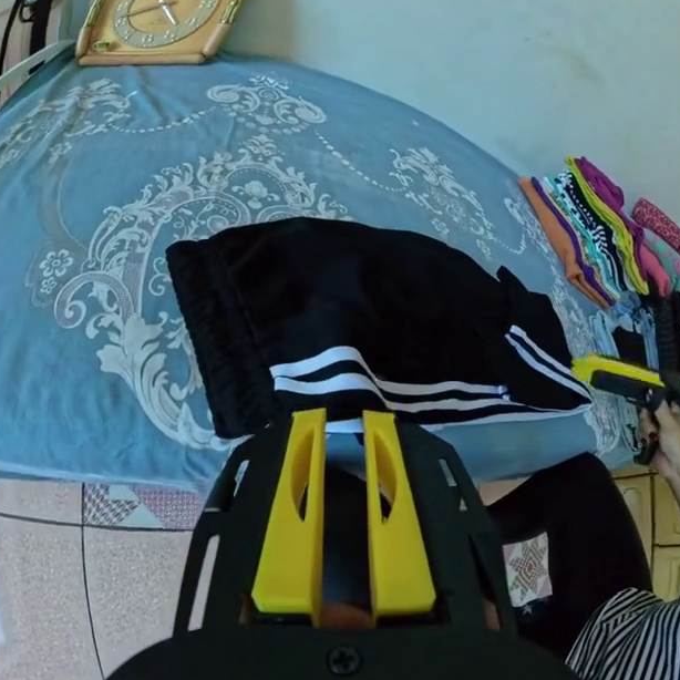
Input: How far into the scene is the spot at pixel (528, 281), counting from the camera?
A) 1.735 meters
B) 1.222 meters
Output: B
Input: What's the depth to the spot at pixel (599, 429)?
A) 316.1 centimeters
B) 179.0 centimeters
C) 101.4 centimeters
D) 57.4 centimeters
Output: C
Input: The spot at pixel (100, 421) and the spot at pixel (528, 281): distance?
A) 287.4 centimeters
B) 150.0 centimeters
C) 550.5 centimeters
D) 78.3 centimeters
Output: B
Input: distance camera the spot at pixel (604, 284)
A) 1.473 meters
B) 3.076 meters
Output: A
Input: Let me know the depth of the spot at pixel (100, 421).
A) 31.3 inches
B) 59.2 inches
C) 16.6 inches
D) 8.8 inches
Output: C
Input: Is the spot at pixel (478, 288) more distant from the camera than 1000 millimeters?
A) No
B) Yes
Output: A
